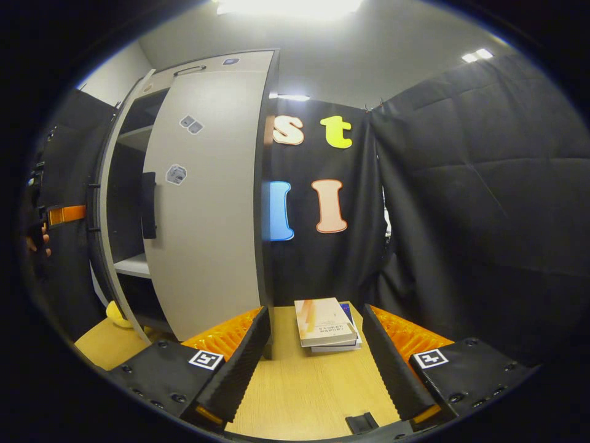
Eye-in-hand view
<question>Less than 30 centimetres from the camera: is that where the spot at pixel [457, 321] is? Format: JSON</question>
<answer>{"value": false}</answer>
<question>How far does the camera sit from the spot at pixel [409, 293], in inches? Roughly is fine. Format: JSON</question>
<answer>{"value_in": 31}</answer>
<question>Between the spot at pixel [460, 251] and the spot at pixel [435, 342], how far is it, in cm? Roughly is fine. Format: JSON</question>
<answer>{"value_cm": 72}</answer>
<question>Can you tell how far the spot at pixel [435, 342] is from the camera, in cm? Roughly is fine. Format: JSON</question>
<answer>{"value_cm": 7}</answer>
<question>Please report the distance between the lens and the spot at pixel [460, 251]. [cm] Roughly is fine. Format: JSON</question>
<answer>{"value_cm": 54}</answer>
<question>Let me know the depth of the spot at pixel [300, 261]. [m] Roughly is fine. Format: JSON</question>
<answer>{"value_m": 0.99}</answer>
